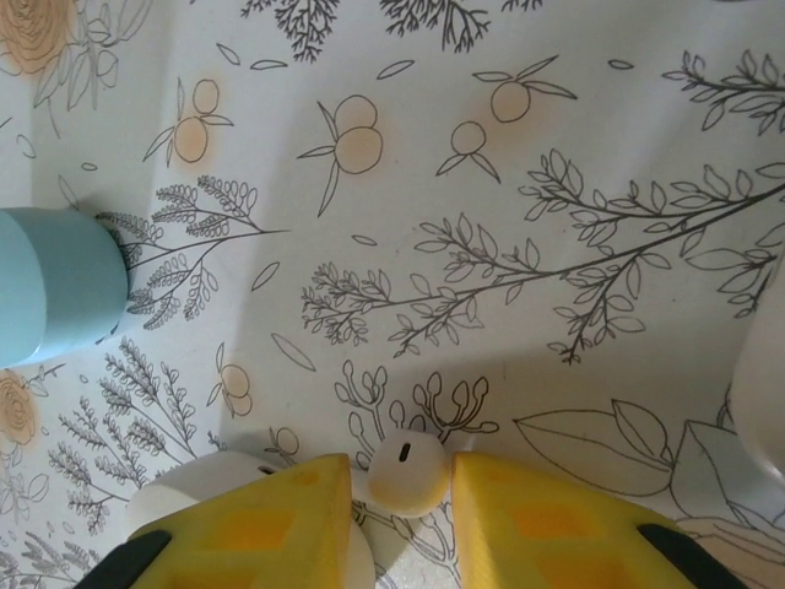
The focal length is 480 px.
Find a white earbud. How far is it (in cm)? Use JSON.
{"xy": [407, 473], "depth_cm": 8.9}
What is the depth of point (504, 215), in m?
0.083
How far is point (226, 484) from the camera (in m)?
0.102
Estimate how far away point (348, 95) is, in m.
0.094
